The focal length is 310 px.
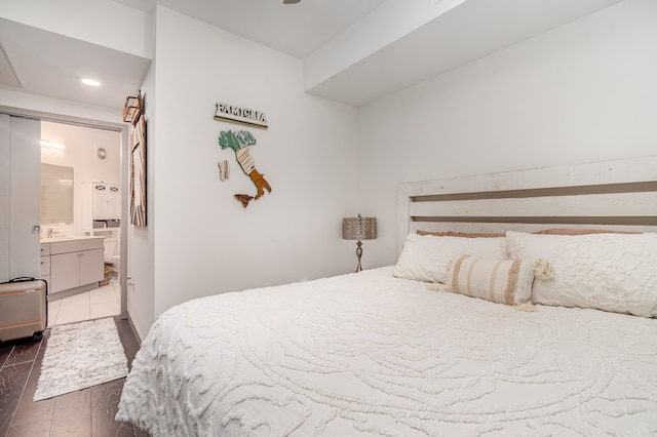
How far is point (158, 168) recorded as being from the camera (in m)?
2.12

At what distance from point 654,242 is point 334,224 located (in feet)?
7.63

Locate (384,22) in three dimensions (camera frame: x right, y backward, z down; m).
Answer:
(0.39, -2.13, -1.37)

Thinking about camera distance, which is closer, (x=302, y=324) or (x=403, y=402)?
(x=403, y=402)

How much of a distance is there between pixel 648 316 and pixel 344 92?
2.64 m

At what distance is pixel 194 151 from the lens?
228cm

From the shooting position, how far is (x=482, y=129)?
7.61 feet

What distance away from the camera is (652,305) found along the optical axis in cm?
128

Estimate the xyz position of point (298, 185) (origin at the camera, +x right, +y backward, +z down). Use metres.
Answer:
(-0.29, -2.91, -0.32)

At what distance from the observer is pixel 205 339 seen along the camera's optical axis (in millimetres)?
1111

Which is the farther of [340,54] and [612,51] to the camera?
[340,54]

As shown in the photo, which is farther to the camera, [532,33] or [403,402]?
[532,33]

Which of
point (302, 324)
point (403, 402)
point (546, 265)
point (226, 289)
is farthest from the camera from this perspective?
point (226, 289)

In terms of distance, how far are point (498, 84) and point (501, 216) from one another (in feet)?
3.17

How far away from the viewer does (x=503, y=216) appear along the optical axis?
218 cm

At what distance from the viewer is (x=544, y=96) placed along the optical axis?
1993 millimetres

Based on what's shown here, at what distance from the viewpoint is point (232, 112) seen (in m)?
2.44

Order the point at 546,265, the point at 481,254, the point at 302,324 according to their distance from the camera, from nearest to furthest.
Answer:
1. the point at 302,324
2. the point at 546,265
3. the point at 481,254

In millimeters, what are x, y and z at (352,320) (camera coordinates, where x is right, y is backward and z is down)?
(101, -1276, 427)

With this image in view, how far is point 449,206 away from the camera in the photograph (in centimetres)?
250

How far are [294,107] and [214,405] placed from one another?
2591mm

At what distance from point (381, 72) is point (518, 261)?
1801 mm

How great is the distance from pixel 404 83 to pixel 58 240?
494 centimetres
